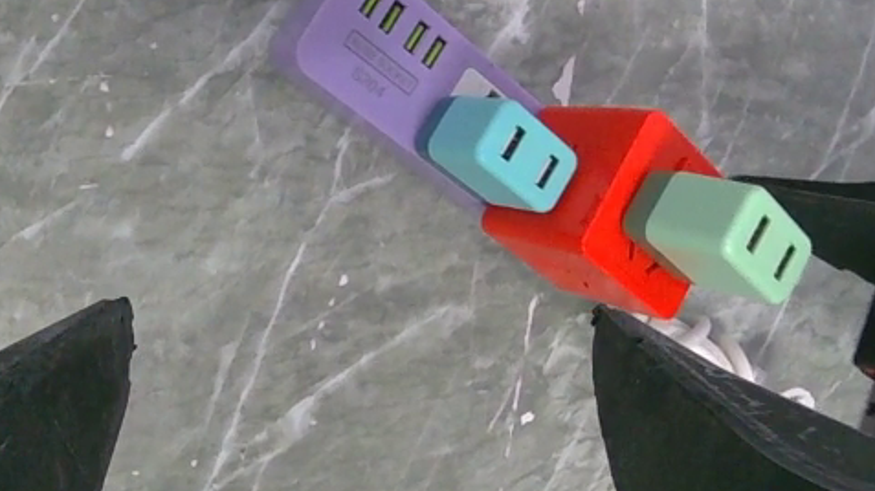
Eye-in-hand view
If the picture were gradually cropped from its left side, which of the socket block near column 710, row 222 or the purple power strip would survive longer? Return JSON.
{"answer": "the socket block"}

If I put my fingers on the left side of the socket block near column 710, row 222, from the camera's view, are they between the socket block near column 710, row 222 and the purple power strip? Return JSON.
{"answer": "yes"}

